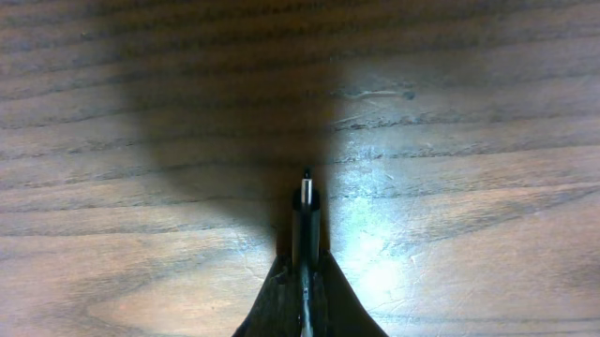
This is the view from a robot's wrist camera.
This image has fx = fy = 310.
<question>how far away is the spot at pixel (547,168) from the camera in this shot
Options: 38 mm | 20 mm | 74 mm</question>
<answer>74 mm</answer>
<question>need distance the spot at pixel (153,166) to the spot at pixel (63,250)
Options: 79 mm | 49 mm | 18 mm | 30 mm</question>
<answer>49 mm</answer>
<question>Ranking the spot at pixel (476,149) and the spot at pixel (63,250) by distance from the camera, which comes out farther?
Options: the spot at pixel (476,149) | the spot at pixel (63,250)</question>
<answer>the spot at pixel (63,250)</answer>
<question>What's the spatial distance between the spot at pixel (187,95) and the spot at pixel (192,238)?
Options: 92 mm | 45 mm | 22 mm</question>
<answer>45 mm</answer>
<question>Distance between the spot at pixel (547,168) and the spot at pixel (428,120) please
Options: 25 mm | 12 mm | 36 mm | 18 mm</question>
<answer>36 mm</answer>
